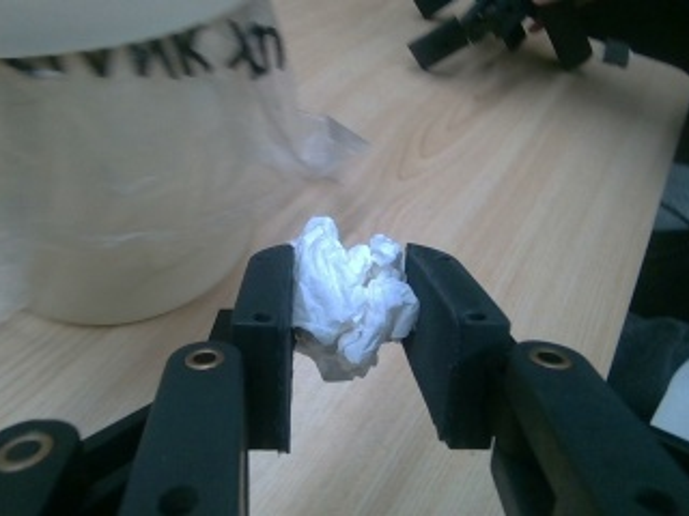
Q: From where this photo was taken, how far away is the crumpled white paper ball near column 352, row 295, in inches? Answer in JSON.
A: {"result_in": 3.7}
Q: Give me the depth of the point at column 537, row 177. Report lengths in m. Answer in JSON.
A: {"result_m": 0.304}
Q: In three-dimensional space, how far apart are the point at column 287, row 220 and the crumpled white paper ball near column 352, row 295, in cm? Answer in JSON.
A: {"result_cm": 15.8}
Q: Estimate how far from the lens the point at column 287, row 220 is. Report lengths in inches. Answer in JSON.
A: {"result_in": 9.7}
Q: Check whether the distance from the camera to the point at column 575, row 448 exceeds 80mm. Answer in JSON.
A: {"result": false}
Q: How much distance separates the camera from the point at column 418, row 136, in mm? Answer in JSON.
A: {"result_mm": 314}
